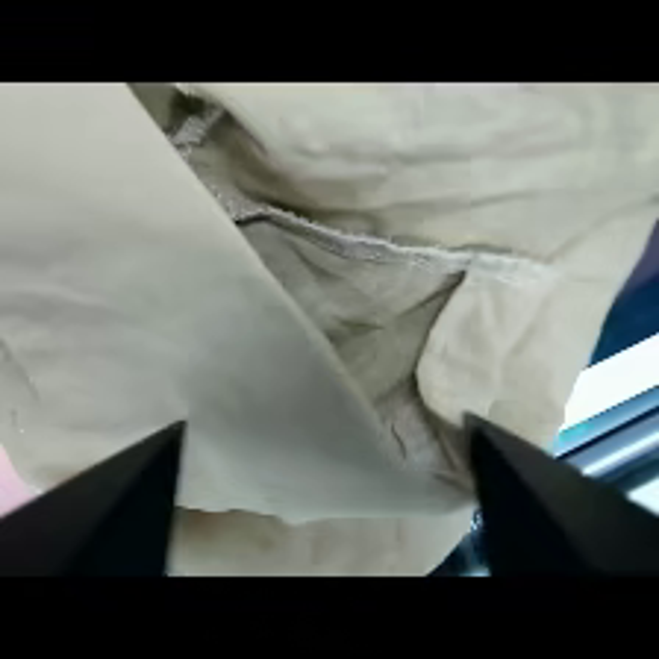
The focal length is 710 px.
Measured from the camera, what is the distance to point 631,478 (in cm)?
22.5

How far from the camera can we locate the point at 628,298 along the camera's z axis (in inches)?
8.06

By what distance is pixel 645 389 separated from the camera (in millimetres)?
215

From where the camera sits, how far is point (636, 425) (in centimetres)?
21.9
